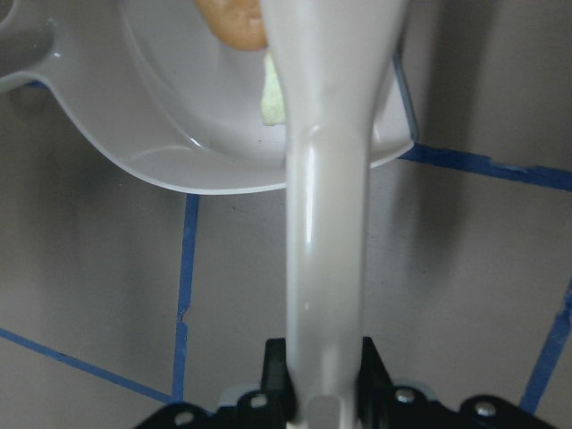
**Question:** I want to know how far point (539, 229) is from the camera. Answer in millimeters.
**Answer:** ~229 mm

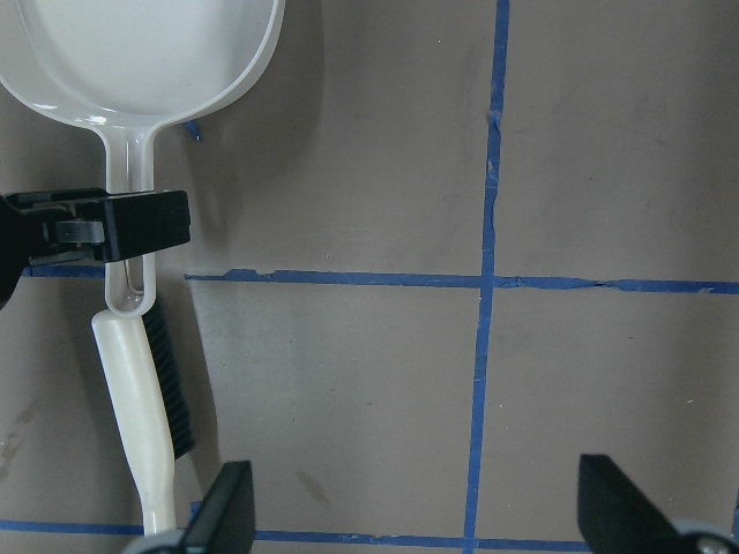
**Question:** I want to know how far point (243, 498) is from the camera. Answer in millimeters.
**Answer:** ~136 mm

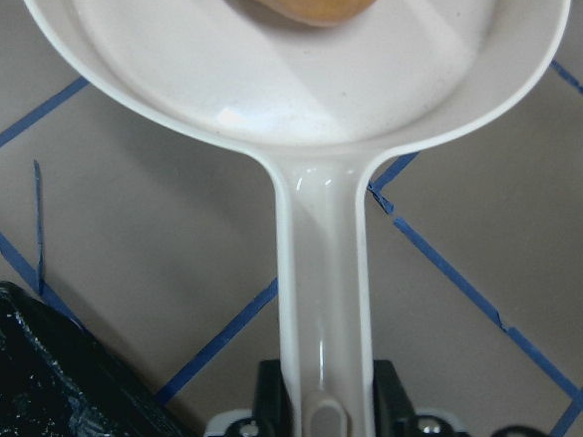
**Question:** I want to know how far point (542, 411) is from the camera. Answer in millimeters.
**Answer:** ~362 mm

